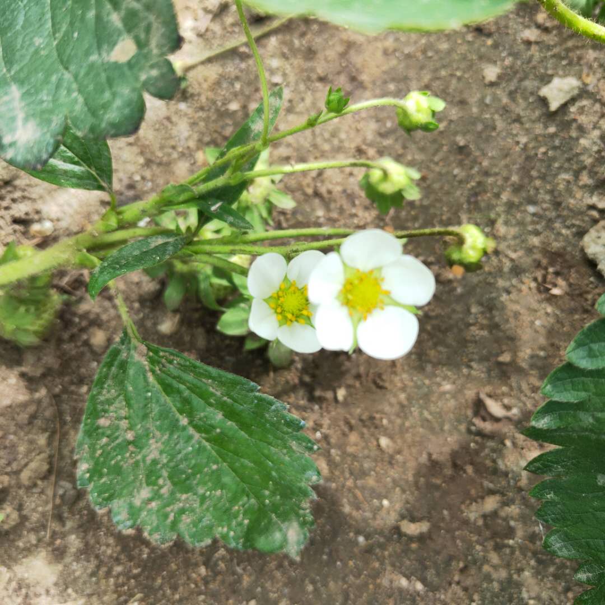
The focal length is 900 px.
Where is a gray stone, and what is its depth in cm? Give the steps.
Position in the image: (560, 91)
Opposite edges: (545, 98), (580, 81)
Apparent size = √((580 − 545)² + (98 − 81)²) = 39 px
Real size ≈ 1.1 cm
Distance = focal length × real size / apparent size = 900 × 1.1 / 39 = 25.4 cm
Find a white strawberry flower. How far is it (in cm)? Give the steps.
Position in the image: (369, 295)
Opposite edges: (350, 349), (386, 232)
Apparent size = √((386 − 350)² + (349 − 232)²) = 122 px
Real size ≈ 2.5 cm
Distance = focal length × real size / apparent size = 900 × 2.5 / 122 = 18.4 cm
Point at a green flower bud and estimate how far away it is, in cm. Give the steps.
Position in the image: (390, 184)
Opposite edges: (361, 187), (419, 178)
Apparent size = √((419 − 361)² + (187 − 178)²) = 59 px
Real size ≈ 1.4 cm
Distance = focal length × real size / apparent size = 900 × 1.4 / 59 = 21.4 cm
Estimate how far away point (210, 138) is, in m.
0.26
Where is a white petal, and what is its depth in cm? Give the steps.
Position in the image: (387, 333)
Opposite edges: (358, 343), (417, 322)
Apparent size = √((417 − 358)² + (343 − 322)²) = 63 px
Real size ≈ 1.3 cm
Distance = focal length × real size / apparent size = 900 × 1.3 / 63 = 18.6 cm
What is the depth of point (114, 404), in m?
0.20
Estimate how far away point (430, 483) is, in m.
0.25
